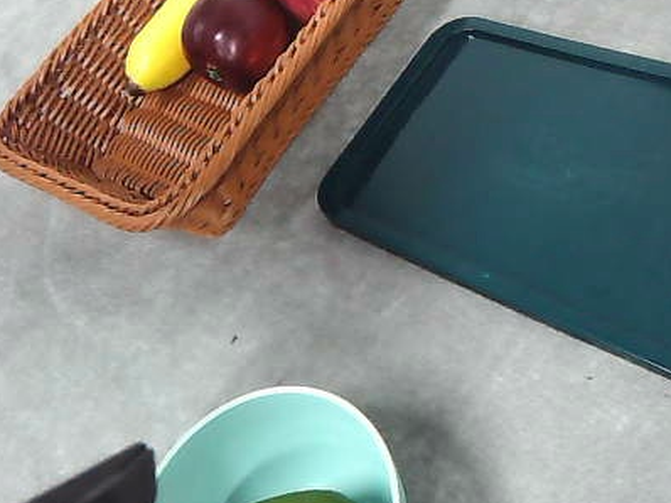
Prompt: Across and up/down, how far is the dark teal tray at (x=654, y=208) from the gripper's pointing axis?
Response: In the end effector's frame, pointing the fingers straight at the dark teal tray at (x=654, y=208) calls for a shift of 10.9 centimeters right and 3.0 centimeters down.

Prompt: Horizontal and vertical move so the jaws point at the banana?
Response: Needs 18.0 centimeters left and 2.5 centimeters up to point at the banana.

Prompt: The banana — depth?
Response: Estimated at 49.7 centimeters.

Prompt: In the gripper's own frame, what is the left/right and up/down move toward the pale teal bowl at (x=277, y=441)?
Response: Aligning the claw with the pale teal bowl at (x=277, y=441) in the end effector's frame takes 7.4 centimeters left and 12.6 centimeters down.

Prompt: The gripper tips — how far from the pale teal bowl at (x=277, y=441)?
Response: Distance is 24.9 centimeters.

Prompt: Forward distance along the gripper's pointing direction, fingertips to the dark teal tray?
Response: 26.1 centimeters or so.

